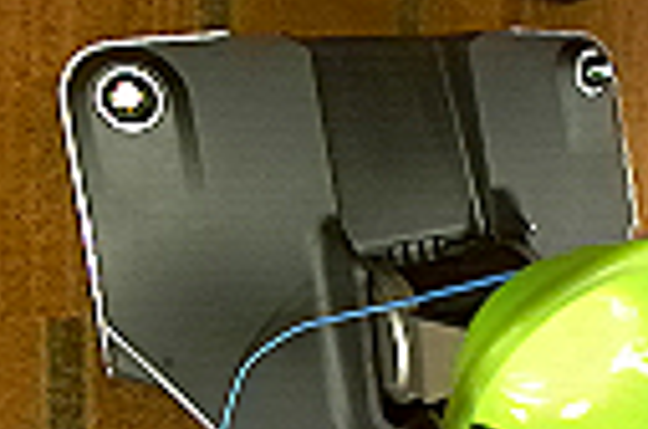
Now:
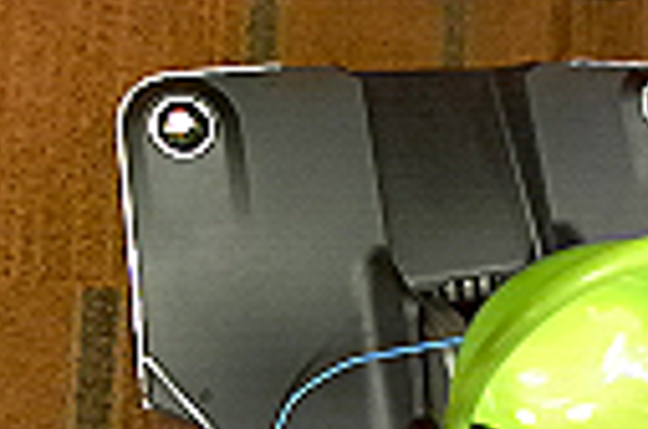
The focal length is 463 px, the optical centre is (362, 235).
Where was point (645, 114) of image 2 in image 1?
[578, 84]
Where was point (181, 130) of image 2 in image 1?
[129, 104]
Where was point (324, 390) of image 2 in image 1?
[277, 354]
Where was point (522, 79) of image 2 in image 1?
[466, 48]
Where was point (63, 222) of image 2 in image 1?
[4, 187]
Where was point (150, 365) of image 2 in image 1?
[112, 336]
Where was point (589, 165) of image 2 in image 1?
[526, 133]
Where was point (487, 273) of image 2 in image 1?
[430, 237]
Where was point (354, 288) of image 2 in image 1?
[306, 254]
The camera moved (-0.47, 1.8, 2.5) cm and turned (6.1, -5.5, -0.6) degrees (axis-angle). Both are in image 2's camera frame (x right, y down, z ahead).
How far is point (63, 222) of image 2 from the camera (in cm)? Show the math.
Same point in image 1: (4, 187)
Lens distortion: small
Without the rotation = (4, 187) rotated by (-6.1, 5.5, 0.6) degrees = (72, 235)
Shift in y = 235 − 222 = 13 px
Pixels from centre = 235 − 235 = 0 px
Depth = (focal length × move down − pixels from centre × move ahead) ÷ shift = (463 × 1.8 − 0 × 2.5) ÷ 13 = (833.4 − 0) ÷ 13 = 833.4 ÷ 13 = 64.1 cm
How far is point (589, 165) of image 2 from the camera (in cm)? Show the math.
Same point in image 1: (526, 133)
Lens distortion: small
Without the rotation = (526, 133) rotated by (-6.1, 5.5, 0.6) degrees = (575, 183)
Shift in y = 183 − 165 = 18 px
Pixels from centre = 183 − 235 = -52 px
Depth = (focal length × move down − pixels from centre × move ahead) ÷ shift = (463 × 1.8 − (-52) × 2.5) ÷ 18 = (833.4 − (-130)) ÷ 18 = 963.4 ÷ 18 = 53.5 cm
